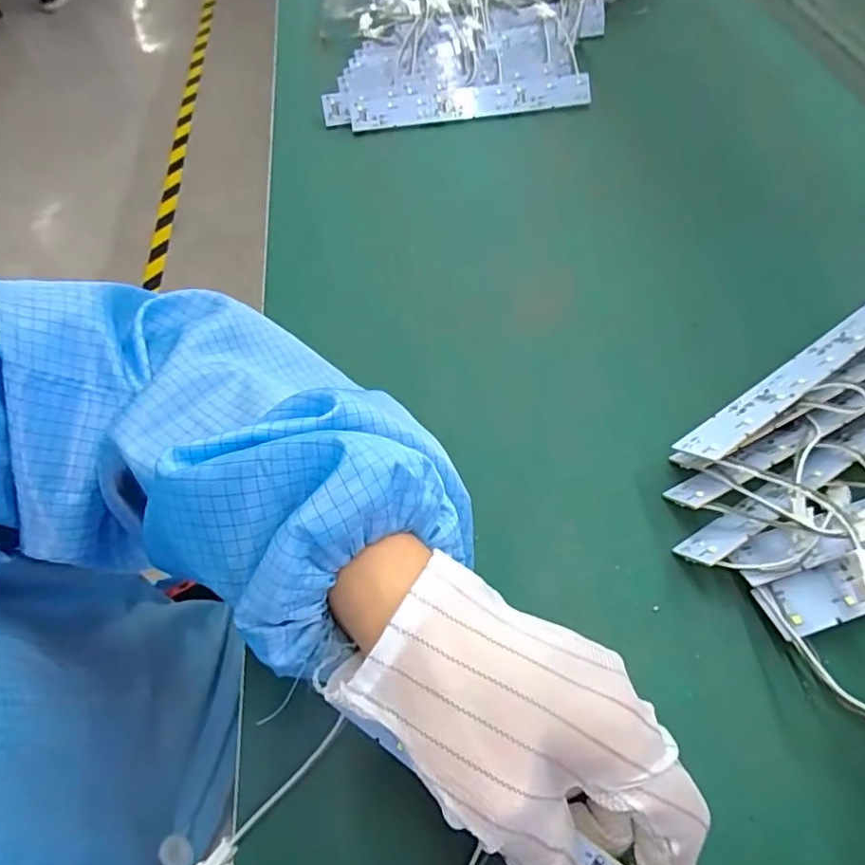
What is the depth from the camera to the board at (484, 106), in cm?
47.5
